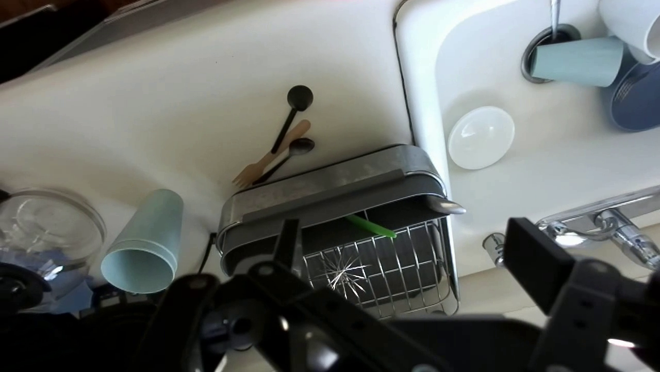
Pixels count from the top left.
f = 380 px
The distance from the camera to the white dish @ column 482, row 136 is 77.4 cm.
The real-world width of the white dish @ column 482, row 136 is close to 13.9 cm.
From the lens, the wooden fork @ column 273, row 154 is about 57.0 cm away.
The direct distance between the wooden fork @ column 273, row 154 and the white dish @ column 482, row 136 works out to 44.8 cm.
